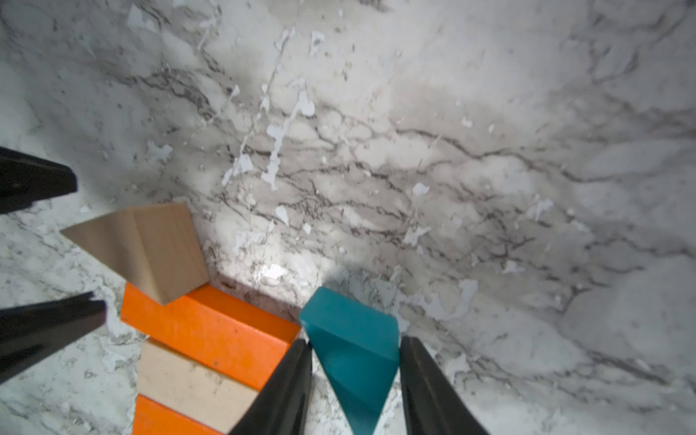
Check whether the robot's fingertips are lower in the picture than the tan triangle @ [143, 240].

yes

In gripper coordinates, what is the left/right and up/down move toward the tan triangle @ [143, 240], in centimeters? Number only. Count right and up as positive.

(-8.5, 3.5)

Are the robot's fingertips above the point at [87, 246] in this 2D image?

no

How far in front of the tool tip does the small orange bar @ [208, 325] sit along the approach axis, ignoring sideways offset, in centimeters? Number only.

1.8

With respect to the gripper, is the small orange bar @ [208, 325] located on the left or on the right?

left

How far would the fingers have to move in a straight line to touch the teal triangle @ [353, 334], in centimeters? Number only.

1.3

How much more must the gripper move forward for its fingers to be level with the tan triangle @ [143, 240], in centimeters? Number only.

2.2

